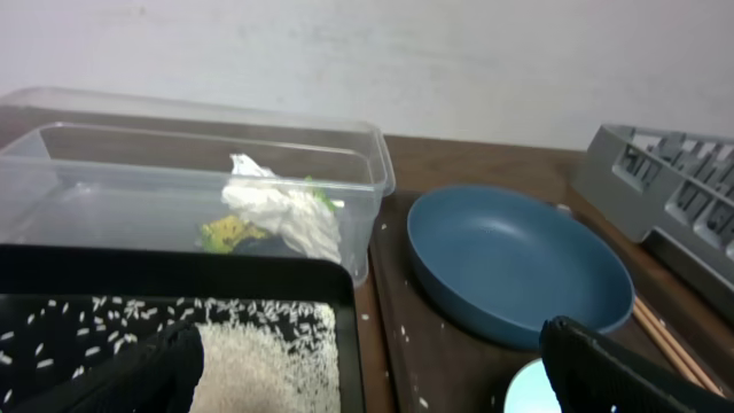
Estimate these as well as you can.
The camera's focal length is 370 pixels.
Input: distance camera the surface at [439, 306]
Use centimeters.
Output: about 32.4 cm
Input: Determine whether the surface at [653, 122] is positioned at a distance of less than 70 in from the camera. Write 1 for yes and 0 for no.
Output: 1
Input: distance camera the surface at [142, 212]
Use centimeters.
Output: about 27.5 cm
